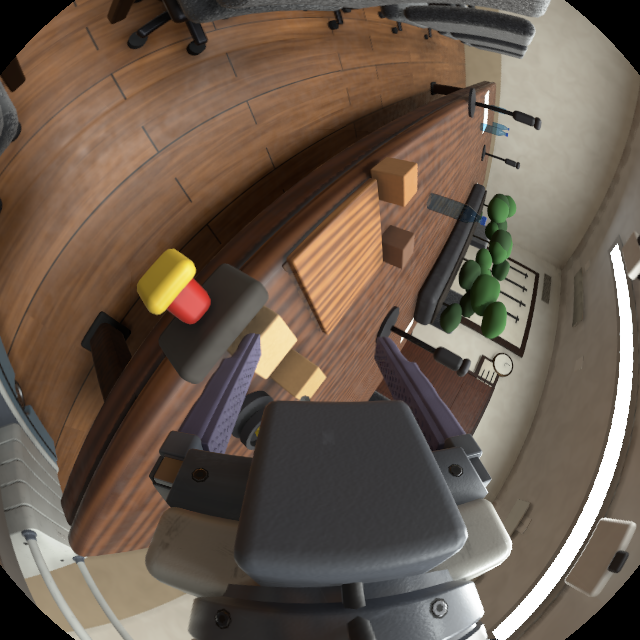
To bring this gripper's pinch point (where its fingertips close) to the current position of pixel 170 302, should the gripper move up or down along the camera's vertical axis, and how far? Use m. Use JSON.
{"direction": "up", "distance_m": 0.031}

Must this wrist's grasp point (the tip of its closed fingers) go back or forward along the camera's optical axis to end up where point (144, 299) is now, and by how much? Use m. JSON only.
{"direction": "back", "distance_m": 0.022}

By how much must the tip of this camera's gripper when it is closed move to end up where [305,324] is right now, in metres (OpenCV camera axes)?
(-0.027, -0.010, 0.297)

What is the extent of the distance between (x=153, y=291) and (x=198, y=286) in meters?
0.05

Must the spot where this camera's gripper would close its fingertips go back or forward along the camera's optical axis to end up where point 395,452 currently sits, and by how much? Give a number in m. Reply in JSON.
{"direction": "back", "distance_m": 0.133}

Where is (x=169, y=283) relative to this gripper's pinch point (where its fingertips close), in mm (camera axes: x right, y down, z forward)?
(-106, -44, -20)

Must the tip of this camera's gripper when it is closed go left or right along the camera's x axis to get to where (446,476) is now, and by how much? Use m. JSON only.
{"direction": "right", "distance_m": 0.034}

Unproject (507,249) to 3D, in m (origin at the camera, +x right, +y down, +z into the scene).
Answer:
(1.327, -0.499, 1.310)

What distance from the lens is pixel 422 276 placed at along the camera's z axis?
118.9 cm

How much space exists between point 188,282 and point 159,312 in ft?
0.10

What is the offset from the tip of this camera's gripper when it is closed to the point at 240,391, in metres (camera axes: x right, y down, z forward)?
(-0.039, 0.017, -0.054)

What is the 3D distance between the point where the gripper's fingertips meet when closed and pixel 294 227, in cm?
25.2

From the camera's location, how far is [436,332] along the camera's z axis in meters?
4.20

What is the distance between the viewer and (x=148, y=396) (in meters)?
0.27

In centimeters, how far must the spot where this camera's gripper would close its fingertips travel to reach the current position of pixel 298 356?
28.9

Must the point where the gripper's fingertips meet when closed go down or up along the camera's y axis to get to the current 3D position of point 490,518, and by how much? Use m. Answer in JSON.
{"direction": "down", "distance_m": 0.028}

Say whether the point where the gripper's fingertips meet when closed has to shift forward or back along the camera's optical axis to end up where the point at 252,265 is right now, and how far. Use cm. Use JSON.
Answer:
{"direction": "forward", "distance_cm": 16.7}

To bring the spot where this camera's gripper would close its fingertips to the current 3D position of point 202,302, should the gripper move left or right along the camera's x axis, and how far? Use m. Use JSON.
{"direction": "left", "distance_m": 0.103}

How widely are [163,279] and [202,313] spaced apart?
6.0 centimetres

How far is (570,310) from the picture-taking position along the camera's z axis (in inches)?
118.84
